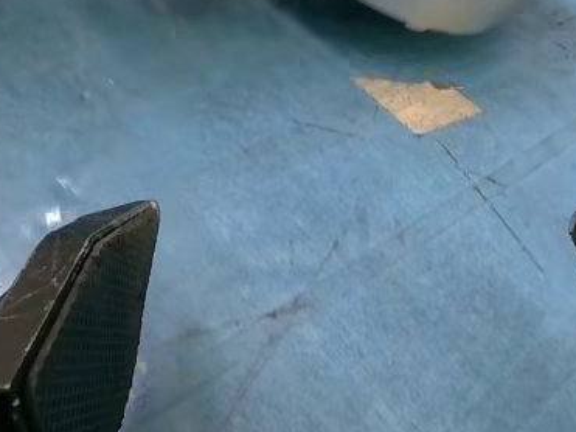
In this picture, how far from the camera is the point at (354, 221)?
Options: 62.4cm | 23.6cm | 14.5cm | 38.4cm
=> 14.5cm
Which one is closer to the lens, the point at (419, 202) or the point at (90, 31), in this image?
Options: the point at (90, 31) | the point at (419, 202)
=> the point at (419, 202)
What's the z-distance of the point at (205, 94) from the camera?
Options: 16.6cm | 8.0cm
=> 16.6cm
Depth estimate for the point at (343, 171), please.
Options: 15.5cm | 30.2cm
=> 15.5cm
Which is nearest the camera out of the point at (367, 406) and the point at (545, 171)?
Options: the point at (545, 171) | the point at (367, 406)
=> the point at (367, 406)
What's the distance between the point at (90, 31) and the point at (343, 171)?
Options: 13.3cm | 30.4cm | 8.8cm | 20.1cm
=> 8.8cm
